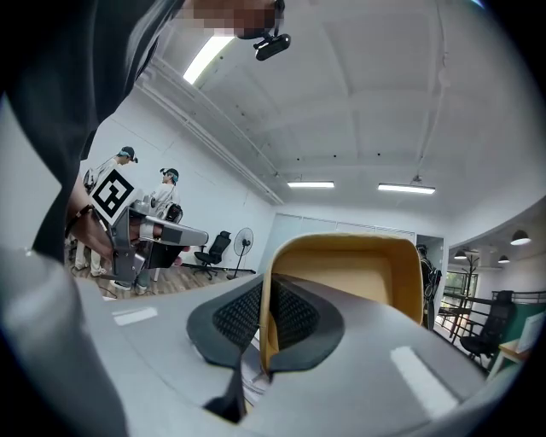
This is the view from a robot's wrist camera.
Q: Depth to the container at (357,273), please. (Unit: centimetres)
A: Roughly 12.3 centimetres from the viewpoint.
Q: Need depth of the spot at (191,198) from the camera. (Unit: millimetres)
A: About 2829 millimetres from the camera.
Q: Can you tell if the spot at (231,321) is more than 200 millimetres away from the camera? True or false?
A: false
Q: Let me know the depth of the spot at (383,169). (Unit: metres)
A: The spot at (383,169) sits about 2.854 metres away.
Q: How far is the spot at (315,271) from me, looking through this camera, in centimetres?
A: Its depth is about 12.5 centimetres.
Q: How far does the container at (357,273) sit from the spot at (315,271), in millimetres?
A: roughly 53 millimetres
